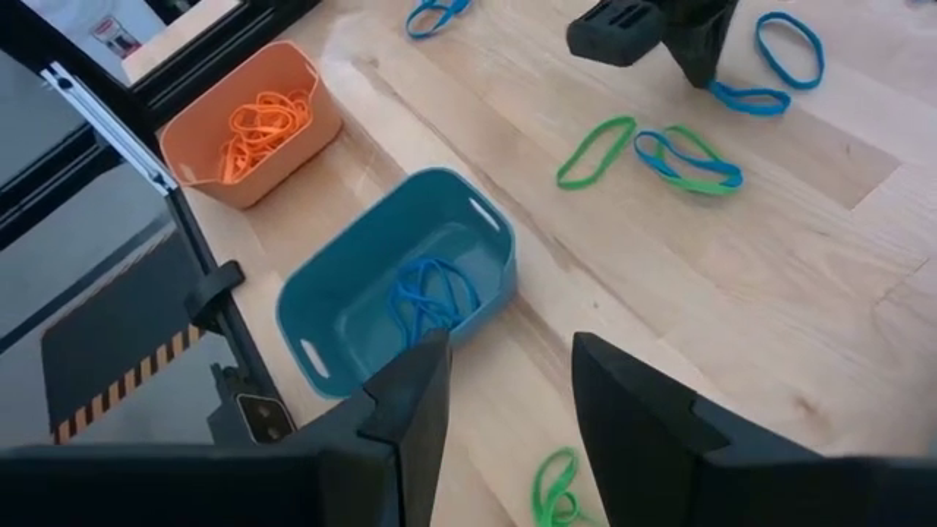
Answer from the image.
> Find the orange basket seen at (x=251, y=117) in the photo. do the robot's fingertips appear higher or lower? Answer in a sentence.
The robot's fingertips are lower in the photo.
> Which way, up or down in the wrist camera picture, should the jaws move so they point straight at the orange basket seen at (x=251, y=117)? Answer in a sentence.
In my own camera frame, to point at the orange basket seen at (x=251, y=117) I have to go up.
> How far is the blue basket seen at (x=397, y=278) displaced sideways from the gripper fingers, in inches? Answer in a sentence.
The lateral offset of the blue basket seen at (x=397, y=278) from the gripper fingertips is 2.6 in left.
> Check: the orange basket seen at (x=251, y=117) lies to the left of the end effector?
Yes
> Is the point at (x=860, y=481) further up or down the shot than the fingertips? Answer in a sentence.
The point at (x=860, y=481) is further down in the shot.
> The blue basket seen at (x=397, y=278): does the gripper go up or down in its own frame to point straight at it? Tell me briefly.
You'd move down.
